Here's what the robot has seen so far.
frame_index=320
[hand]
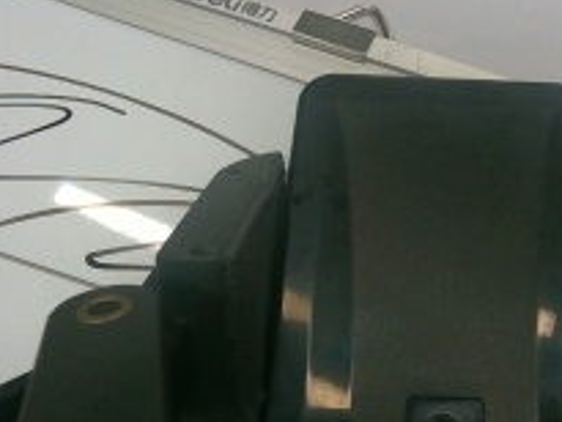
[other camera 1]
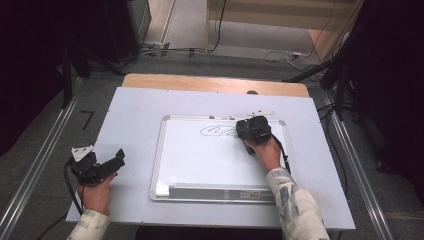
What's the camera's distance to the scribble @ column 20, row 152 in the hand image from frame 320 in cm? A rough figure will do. 14 cm
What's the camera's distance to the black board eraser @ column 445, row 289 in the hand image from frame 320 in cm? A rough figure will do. 8 cm
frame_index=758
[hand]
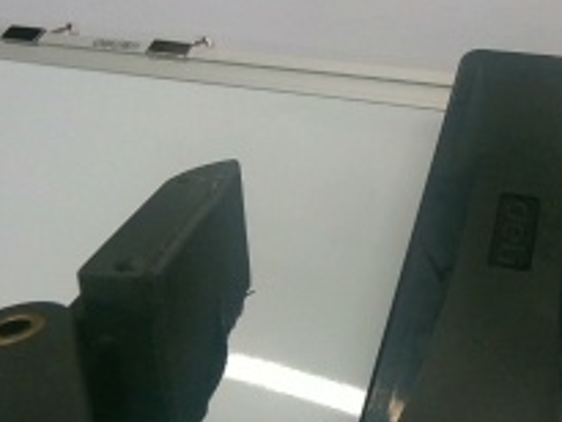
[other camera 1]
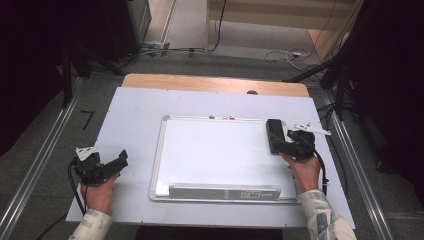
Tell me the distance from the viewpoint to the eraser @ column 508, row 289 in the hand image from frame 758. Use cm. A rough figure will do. 13 cm
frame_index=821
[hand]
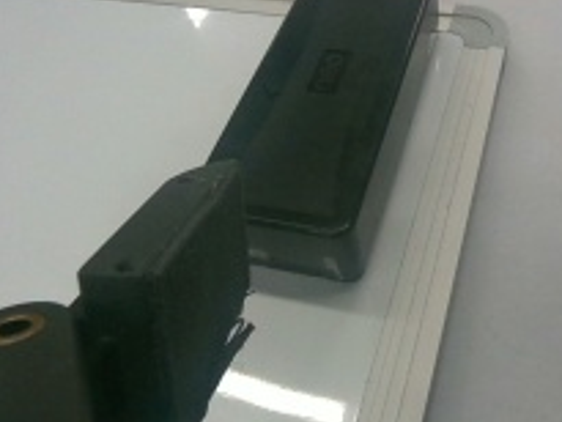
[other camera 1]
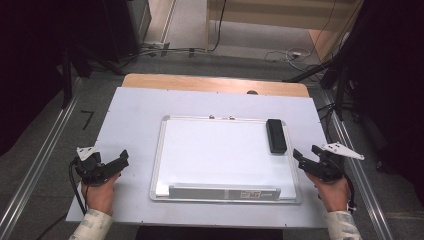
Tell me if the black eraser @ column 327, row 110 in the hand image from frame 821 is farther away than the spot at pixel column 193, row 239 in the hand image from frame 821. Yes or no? yes
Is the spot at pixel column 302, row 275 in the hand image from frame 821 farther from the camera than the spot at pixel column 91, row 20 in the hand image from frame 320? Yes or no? yes
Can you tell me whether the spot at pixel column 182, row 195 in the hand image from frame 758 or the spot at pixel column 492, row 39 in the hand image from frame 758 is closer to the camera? the spot at pixel column 182, row 195 in the hand image from frame 758
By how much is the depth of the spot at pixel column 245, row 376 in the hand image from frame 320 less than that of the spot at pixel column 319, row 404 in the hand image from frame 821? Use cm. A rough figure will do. 9 cm
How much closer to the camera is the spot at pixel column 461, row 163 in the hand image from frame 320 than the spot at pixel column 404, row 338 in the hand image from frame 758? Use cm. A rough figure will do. 5 cm
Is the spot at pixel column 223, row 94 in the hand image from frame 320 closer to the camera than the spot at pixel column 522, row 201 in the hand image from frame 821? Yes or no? yes
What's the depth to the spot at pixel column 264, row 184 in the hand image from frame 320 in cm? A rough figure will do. 9 cm
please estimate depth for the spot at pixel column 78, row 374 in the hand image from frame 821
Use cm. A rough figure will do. 7 cm
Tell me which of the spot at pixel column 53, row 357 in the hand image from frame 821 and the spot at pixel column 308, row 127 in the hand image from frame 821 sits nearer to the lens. the spot at pixel column 53, row 357 in the hand image from frame 821
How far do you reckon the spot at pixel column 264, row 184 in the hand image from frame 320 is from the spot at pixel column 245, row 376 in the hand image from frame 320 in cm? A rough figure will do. 3 cm
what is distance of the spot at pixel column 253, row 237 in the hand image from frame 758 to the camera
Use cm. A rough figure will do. 20 cm
